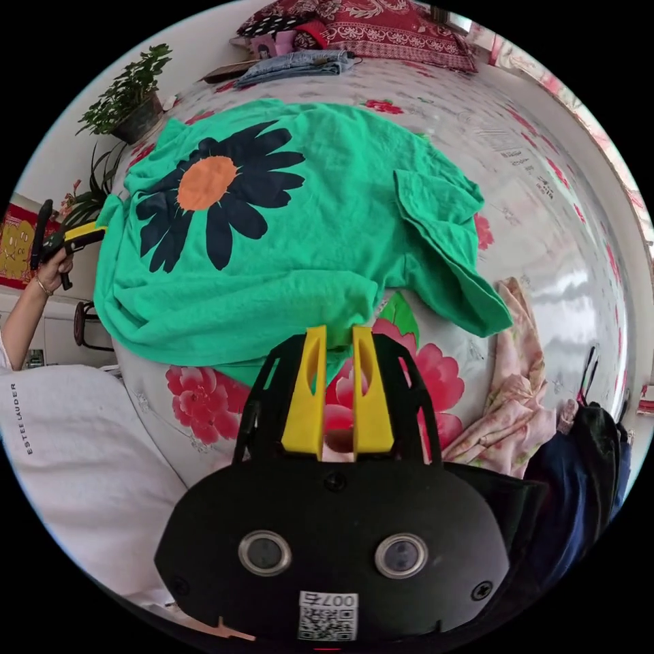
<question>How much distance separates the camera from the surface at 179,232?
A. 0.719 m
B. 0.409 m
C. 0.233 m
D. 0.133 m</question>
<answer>C. 0.233 m</answer>
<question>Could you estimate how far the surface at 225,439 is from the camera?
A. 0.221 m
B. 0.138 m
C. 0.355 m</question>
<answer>A. 0.221 m</answer>
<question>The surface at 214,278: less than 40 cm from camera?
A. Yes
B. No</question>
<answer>A. Yes</answer>
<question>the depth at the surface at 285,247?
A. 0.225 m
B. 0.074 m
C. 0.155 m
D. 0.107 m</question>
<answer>A. 0.225 m</answer>
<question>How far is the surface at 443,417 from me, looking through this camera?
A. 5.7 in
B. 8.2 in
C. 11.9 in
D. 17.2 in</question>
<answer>B. 8.2 in</answer>
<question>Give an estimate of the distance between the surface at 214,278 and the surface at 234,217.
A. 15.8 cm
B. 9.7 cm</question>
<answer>B. 9.7 cm</answer>
